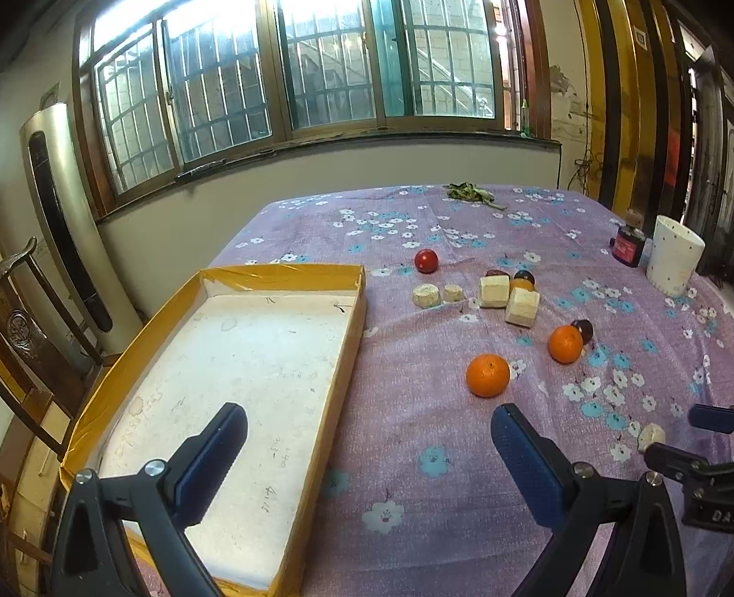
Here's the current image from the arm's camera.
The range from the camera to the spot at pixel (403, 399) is 22.2 cm.
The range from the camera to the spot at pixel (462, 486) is 15.6 cm.
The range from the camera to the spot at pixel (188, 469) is 6.1 cm.
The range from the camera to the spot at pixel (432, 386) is 22.9 cm.
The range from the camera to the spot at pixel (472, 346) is 25.7 cm.
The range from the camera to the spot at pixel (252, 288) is 36.0 cm.
